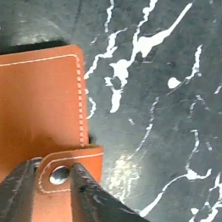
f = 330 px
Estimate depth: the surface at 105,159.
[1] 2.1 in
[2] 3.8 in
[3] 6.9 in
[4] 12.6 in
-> [3] 6.9 in
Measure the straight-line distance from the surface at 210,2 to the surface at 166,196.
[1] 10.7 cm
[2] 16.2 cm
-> [1] 10.7 cm
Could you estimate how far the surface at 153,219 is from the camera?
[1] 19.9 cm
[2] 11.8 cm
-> [1] 19.9 cm
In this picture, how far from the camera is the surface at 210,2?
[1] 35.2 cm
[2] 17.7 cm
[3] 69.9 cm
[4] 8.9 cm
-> [2] 17.7 cm
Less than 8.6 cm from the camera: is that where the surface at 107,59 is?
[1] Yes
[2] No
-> [2] No
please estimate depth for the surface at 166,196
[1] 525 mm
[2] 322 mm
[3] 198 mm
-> [3] 198 mm
